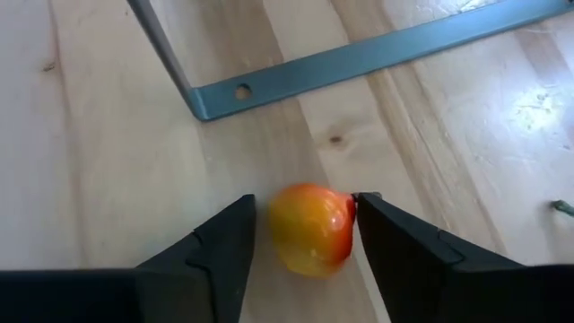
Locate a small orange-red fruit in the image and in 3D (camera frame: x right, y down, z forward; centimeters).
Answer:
[309, 228], at (0.8, 2.2, 9.4)

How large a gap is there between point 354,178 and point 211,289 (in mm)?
74

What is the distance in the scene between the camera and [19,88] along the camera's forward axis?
0.11 metres

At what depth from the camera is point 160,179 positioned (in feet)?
0.36

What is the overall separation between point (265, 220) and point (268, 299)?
0.092 ft

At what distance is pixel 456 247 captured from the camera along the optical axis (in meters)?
0.07

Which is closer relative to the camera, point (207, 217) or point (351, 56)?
point (207, 217)

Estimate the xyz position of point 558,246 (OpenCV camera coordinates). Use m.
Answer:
(0.111, 0.035, 0.118)

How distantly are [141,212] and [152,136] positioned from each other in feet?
0.10

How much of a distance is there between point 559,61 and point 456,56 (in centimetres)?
5.1

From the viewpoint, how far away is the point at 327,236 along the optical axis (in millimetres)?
94

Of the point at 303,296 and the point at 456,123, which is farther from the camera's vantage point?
the point at 456,123

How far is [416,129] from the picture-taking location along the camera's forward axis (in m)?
0.12

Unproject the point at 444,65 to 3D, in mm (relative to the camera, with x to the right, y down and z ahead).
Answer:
(73, -43, 133)

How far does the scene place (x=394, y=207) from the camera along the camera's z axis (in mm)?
91

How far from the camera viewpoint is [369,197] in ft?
0.33

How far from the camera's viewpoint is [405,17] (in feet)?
0.45
